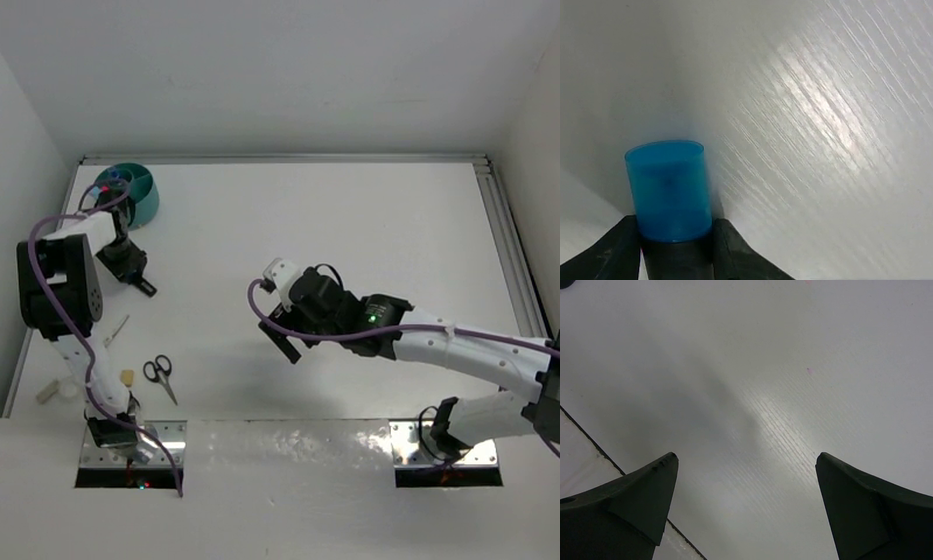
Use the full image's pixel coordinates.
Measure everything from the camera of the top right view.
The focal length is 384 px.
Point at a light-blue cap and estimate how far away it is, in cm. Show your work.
Position in the image: (667, 199)
Endpoints: (662, 141), (678, 241)
Size in the image = sqrt((678 - 662)**2 + (241 - 141)**2) = 101 px
True size ~ 3.4 cm
Depth = focal length * true size / size in the image = 384 * 3.4 / 101 = 12.9 cm
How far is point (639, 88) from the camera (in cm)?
12.4
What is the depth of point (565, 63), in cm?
12.0
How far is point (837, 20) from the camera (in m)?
0.112
